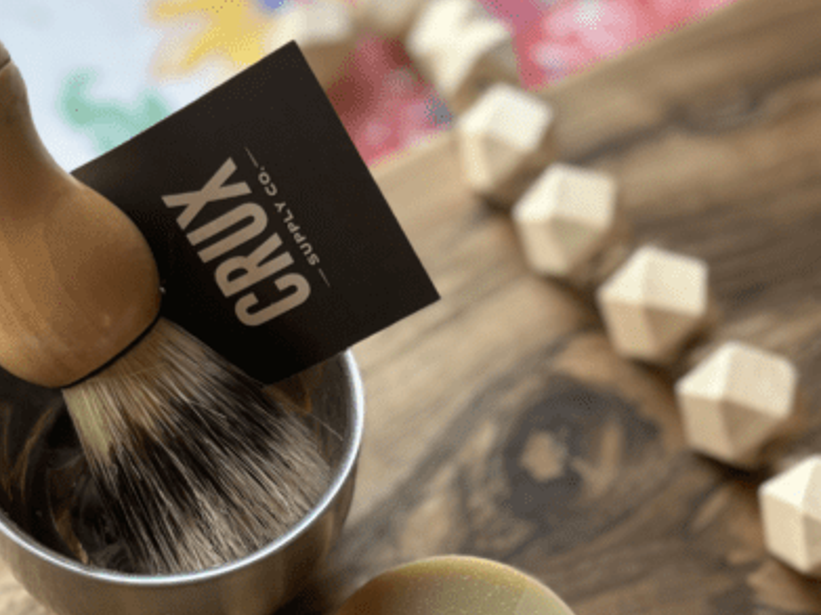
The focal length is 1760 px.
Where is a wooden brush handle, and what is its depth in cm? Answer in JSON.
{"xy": [11, 225], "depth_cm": 31.5}
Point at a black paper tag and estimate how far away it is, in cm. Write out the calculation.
Location: (267, 223)
Edge pixels: (175, 114), (364, 336)
Apparent size = sqrt((364 - 175)**2 + (336 - 114)**2) = 292 px
Actual size ~ 5.6 cm
Distance from the camera = focal length * actual size / apparent size = 1760 * 5.6 / 292 = 33.8 cm
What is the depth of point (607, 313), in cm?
42.4
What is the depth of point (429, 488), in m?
0.399
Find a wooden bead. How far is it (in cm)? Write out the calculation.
Location: (738, 404)
Edge pixels: (687, 441), (790, 364)
Apparent size = sqrt((790 - 687)**2 + (441 - 364)**2) = 129 px
Actual size ~ 2.9 cm
Distance from the camera = focal length * actual size / apparent size = 1760 * 2.9 / 129 = 39.6 cm
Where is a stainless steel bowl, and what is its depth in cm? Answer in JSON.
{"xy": [148, 601], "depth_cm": 32.7}
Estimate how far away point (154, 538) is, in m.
0.352
